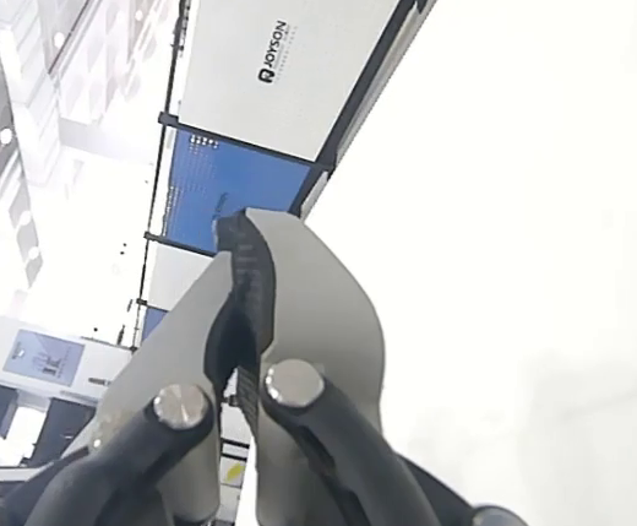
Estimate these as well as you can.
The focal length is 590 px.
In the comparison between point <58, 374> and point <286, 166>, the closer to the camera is point <286, 166>.
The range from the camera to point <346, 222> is 0.51 metres.
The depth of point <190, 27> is 2.63 metres.
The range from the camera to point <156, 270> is 4.54 metres.
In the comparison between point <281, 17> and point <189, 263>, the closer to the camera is point <281, 17>.
